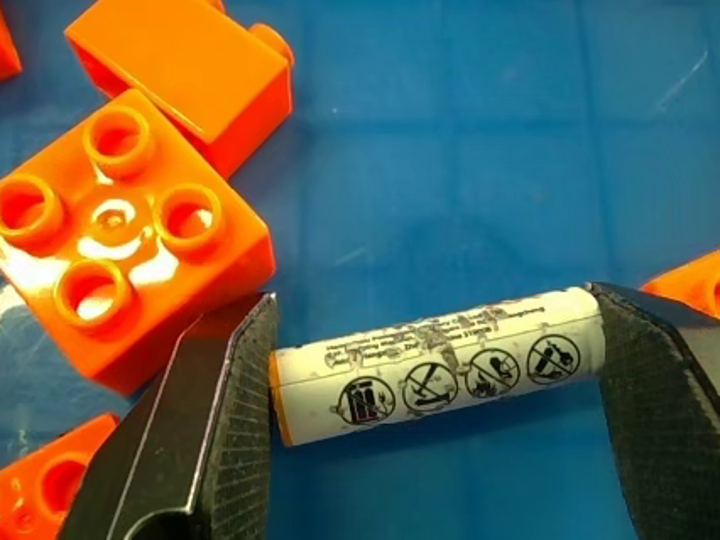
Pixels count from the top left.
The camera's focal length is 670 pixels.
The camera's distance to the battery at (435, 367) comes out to 3.8 inches.
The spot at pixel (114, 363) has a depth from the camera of 3.4 inches.
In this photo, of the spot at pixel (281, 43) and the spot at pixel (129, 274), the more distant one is the spot at pixel (281, 43).
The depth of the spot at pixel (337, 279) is 4.5 inches.
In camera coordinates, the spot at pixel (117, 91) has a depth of 4.4 inches.
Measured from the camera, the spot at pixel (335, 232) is 4.6 inches away.
